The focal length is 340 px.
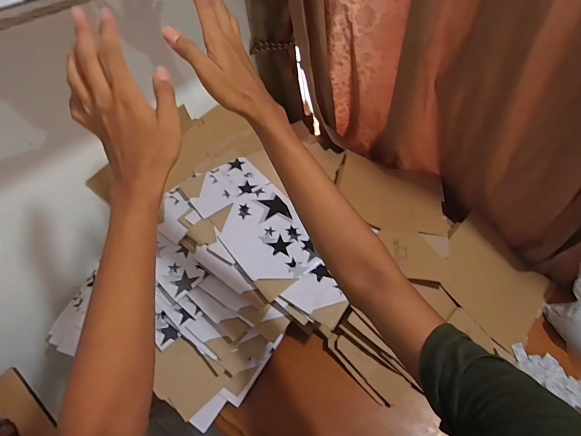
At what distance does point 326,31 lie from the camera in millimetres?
818

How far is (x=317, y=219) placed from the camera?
0.42 m

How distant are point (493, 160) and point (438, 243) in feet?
0.81

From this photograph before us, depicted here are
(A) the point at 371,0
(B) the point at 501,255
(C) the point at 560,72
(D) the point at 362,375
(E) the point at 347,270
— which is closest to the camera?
(E) the point at 347,270

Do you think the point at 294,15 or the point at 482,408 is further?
the point at 294,15

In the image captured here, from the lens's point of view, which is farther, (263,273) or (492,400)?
(263,273)

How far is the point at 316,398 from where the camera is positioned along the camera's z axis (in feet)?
2.55

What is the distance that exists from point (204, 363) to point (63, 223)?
0.48 metres

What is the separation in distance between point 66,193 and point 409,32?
2.776 ft

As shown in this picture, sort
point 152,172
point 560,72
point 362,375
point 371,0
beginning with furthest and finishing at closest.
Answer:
point 362,375, point 371,0, point 560,72, point 152,172

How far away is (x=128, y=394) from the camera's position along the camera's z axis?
0.33m

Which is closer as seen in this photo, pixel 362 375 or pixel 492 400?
pixel 492 400

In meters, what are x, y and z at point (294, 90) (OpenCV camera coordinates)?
(0.018, -0.452, 1.192)

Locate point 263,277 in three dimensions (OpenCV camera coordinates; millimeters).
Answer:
(-59, 135, 774)

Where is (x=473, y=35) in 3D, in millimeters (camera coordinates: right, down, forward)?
(358, -355, 617)

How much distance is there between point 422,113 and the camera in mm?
835

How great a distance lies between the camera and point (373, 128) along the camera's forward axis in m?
1.07

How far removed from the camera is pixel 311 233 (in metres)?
0.43

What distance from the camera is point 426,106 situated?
813 millimetres

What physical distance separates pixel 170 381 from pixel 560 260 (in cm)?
100.8

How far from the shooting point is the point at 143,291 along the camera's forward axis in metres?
0.36

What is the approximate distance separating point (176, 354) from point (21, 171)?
515 mm

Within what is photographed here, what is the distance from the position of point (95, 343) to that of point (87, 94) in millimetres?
243
